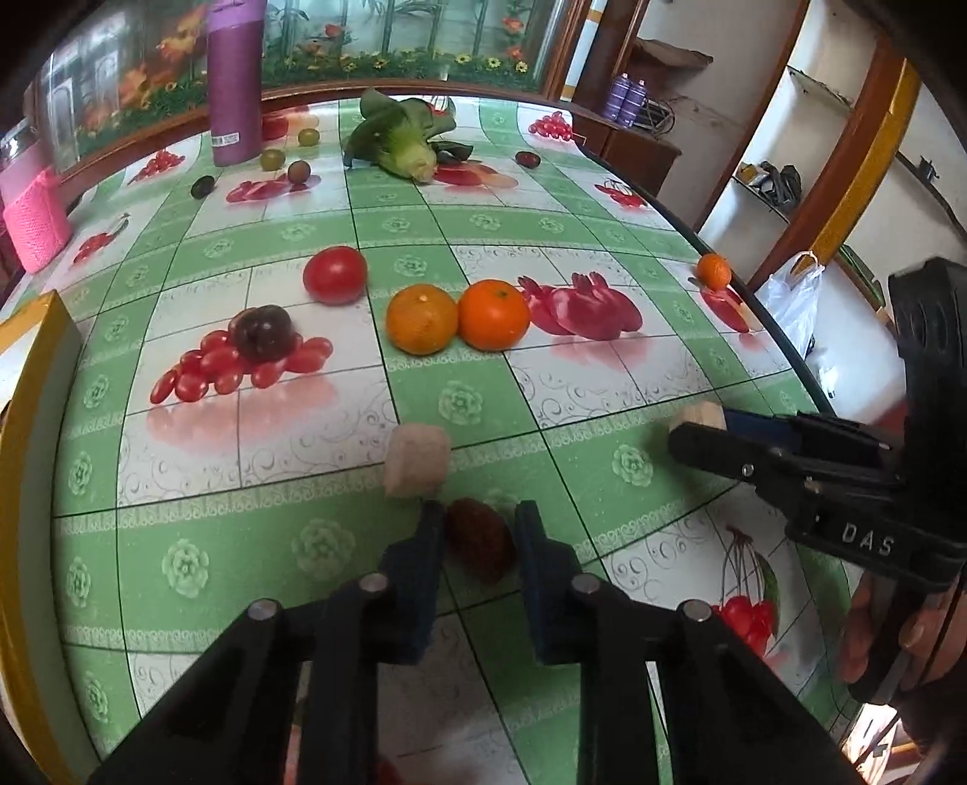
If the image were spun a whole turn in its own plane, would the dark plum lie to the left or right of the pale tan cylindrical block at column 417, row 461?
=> left
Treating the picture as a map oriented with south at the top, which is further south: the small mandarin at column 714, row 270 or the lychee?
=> the small mandarin
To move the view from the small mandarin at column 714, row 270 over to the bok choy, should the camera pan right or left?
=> left
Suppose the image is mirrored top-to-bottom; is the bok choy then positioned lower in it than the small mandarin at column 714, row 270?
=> yes
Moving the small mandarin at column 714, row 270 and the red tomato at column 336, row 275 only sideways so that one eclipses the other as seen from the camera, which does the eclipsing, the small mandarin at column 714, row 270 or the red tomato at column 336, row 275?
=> the red tomato
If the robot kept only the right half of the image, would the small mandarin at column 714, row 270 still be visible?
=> yes
